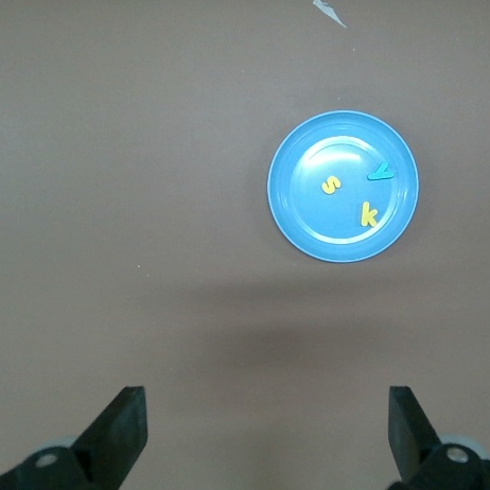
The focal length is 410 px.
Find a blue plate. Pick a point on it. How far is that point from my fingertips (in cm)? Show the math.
Where the fingertips would meet: pixel (269, 395), depth ≈ 16.4 cm
Blue plate: pixel (342, 177), depth ≈ 55.1 cm
Ahead = object depth − fingertip depth = 55.1 − 16.4 = 38.7 cm
Right of the fingertips ≈ 7.3 cm
Down from the fingertips ≈ -14.6 cm
Total distance = √(ahead² + right² + down²) = √(38.7² + 7.3² + (-14.6)²) = 42.0 cm
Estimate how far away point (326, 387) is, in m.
0.59
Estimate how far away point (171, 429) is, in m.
0.60
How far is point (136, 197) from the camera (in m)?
0.56
